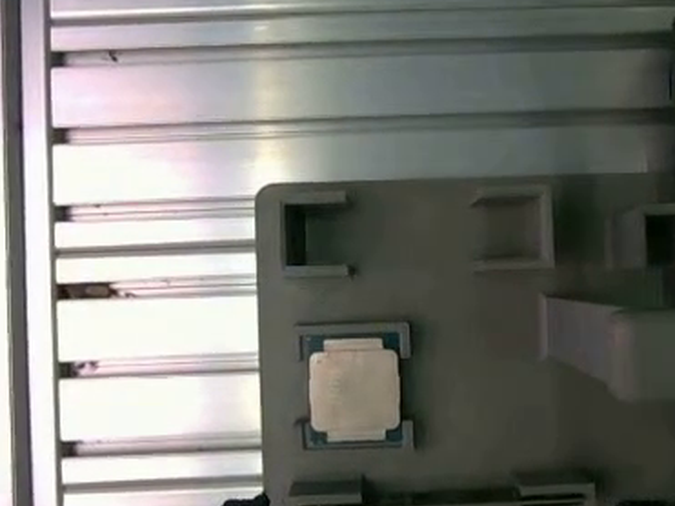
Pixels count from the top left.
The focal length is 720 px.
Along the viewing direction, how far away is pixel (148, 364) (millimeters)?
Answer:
374
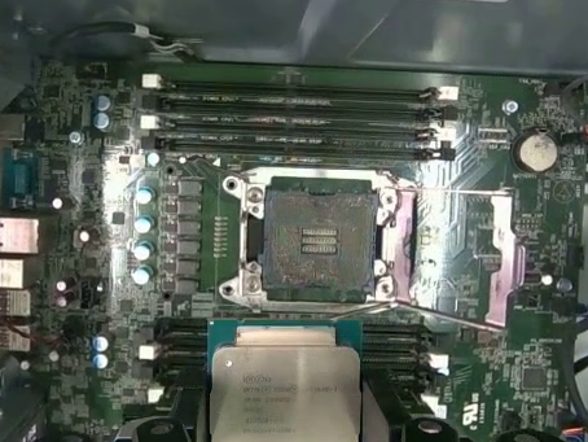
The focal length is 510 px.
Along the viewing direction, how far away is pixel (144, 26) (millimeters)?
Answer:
214
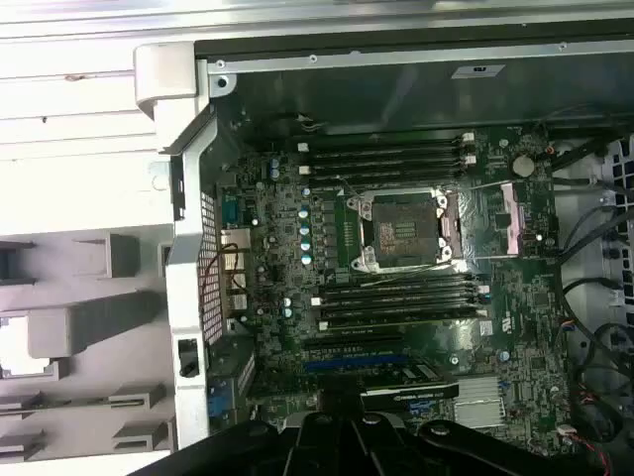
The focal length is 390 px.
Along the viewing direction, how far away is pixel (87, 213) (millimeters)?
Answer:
371
